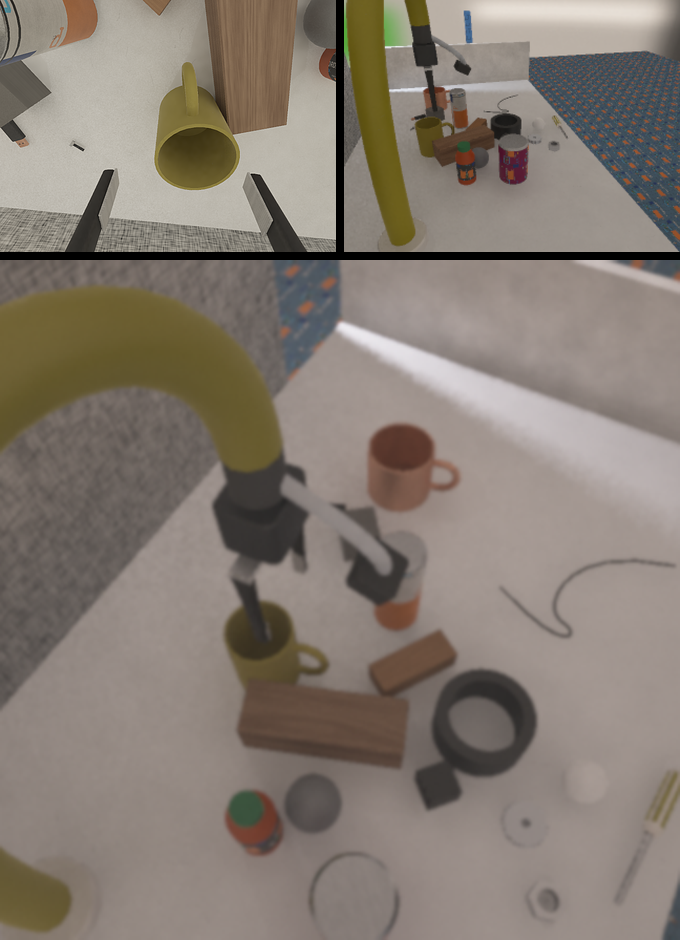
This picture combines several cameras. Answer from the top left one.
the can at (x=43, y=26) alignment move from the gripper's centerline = Left 8.0 centimetres, then up 7.9 centimetres.
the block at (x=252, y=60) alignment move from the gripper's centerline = Right 6.1 centimetres, then up 5.1 centimetres.
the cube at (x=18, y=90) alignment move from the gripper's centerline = Left 16.1 centimetres, then up 1.7 centimetres.
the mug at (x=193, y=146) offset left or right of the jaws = Right 2.3 centimetres.
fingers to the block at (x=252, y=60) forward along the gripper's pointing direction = 8.3 centimetres.
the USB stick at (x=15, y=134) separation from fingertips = 25.6 centimetres.
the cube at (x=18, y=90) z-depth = 19.7 centimetres.
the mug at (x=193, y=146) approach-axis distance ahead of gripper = 10.9 centimetres.
